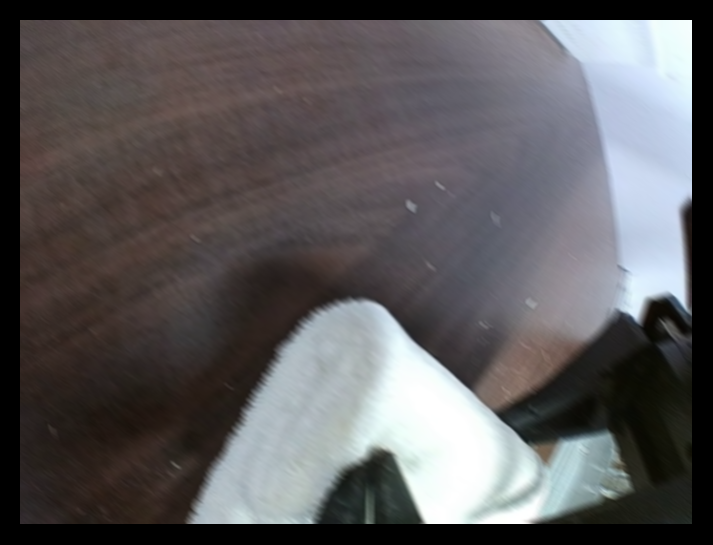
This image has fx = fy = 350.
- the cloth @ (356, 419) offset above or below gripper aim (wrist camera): Up 0.026 meters
